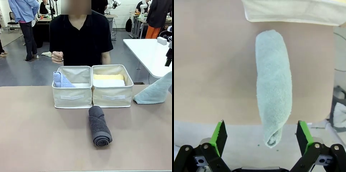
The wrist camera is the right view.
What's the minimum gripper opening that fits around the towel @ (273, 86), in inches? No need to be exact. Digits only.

3

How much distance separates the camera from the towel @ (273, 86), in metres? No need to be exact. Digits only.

0.22

